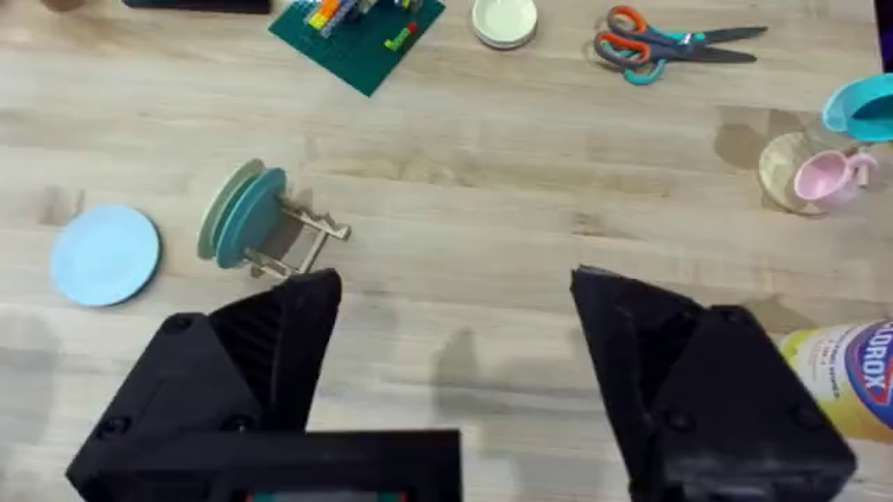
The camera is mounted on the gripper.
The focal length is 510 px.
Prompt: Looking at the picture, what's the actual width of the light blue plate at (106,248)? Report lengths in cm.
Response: 12.1 cm

